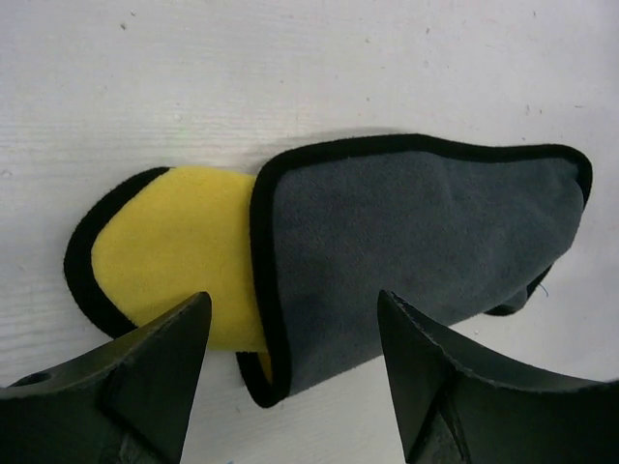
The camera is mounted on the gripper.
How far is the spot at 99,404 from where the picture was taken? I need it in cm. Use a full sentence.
The camera is separated from the spot at 99,404 by 6.9 centimeters.
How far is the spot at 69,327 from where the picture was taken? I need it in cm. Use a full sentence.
The camera is separated from the spot at 69,327 by 15.0 centimeters.
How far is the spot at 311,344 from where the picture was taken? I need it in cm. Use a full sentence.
The camera is separated from the spot at 311,344 by 17.1 centimeters.
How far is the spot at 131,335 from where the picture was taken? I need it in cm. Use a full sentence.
The camera is separated from the spot at 131,335 by 10.0 centimeters.
